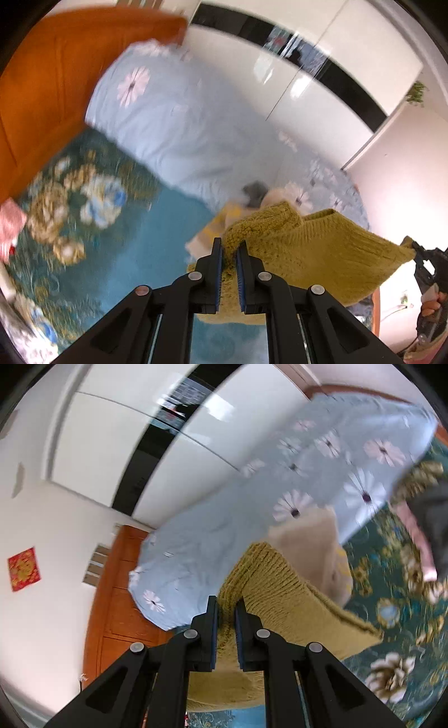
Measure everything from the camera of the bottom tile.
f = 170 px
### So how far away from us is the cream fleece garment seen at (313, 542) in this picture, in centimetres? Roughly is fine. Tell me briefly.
The cream fleece garment seen at (313, 542) sits about 45 cm away.

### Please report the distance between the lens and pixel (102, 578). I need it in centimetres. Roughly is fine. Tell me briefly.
Pixel (102, 578) sits about 104 cm away.

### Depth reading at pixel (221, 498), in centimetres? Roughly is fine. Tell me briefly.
Somewhere near 112 cm.

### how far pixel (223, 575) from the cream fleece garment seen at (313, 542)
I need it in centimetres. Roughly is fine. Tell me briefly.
The distance is about 43 cm.

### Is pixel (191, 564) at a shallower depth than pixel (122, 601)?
yes

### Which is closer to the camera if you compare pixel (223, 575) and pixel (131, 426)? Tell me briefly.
Pretty sure it's pixel (223, 575).

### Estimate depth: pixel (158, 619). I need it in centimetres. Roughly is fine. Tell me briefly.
It's 101 cm away.

